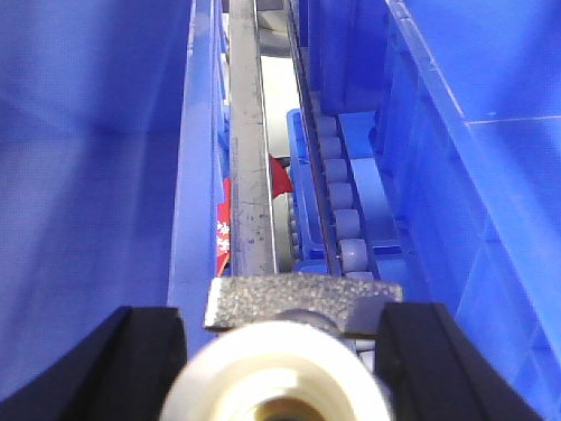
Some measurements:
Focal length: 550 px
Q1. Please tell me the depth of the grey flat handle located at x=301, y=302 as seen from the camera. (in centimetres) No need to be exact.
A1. Its depth is about 12 cm.

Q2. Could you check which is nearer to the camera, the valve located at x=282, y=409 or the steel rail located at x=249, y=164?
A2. Pretty sure it's the valve.

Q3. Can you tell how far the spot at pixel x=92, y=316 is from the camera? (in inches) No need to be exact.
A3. The camera is 16 in from the spot at pixel x=92, y=316.

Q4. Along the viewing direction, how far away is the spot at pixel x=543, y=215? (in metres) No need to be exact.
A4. The camera is 0.49 m from the spot at pixel x=543, y=215.

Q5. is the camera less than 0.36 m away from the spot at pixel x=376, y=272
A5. No.

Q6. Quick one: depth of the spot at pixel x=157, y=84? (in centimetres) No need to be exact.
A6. The depth is 52 cm.

